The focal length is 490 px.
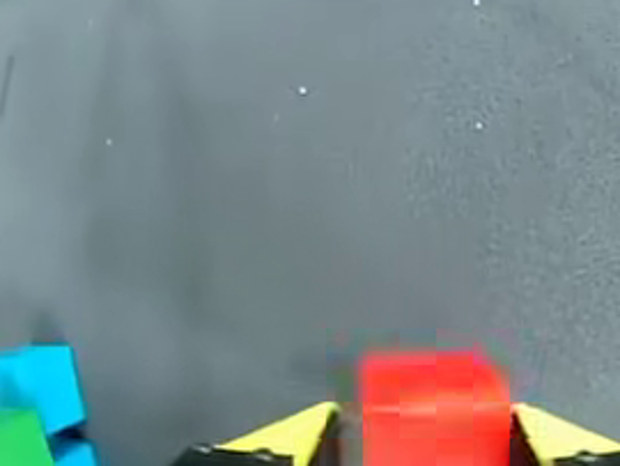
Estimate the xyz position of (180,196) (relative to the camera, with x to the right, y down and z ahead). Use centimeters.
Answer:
(-4.5, -1.2, 16.3)

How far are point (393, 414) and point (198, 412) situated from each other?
9.3 cm

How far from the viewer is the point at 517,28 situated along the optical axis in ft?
0.429

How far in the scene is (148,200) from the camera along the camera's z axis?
0.167 metres

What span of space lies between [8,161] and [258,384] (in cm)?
15.5

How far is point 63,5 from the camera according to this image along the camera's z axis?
18.9cm

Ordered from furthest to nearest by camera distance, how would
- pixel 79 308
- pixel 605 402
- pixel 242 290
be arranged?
1. pixel 79 308
2. pixel 242 290
3. pixel 605 402

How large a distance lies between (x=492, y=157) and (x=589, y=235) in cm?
3.7

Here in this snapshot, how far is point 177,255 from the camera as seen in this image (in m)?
0.162

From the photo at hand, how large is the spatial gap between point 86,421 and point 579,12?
0.238 metres

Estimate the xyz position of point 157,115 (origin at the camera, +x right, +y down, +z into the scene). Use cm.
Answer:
(-5.7, -4.1, 16.7)

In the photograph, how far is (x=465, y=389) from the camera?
0.095 meters

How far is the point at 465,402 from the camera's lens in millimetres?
89

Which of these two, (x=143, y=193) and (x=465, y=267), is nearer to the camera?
(x=465, y=267)

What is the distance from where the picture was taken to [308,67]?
0.150m

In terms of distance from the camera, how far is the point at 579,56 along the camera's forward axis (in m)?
0.125

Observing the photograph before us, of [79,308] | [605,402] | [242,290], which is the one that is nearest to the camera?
[605,402]

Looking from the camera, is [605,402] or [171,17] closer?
[605,402]

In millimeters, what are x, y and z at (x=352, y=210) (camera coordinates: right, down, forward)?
(13, -7, 144)

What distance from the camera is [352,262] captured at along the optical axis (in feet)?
0.473

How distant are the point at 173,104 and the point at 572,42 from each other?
5.36 inches

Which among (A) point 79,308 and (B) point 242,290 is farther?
(A) point 79,308
